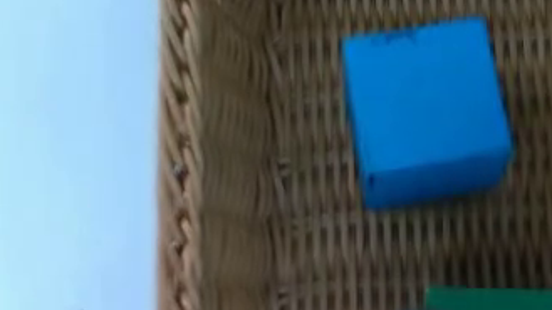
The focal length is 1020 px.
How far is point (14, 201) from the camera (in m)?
0.391
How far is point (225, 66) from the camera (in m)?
0.365
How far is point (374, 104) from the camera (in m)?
0.339
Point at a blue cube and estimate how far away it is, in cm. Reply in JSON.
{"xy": [428, 123], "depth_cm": 33.7}
